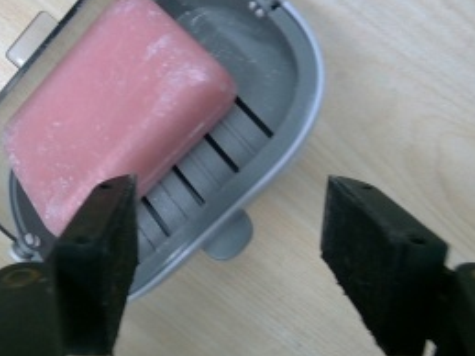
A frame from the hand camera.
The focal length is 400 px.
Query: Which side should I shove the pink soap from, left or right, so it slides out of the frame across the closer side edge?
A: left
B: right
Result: B
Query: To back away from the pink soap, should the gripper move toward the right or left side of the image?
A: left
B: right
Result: B
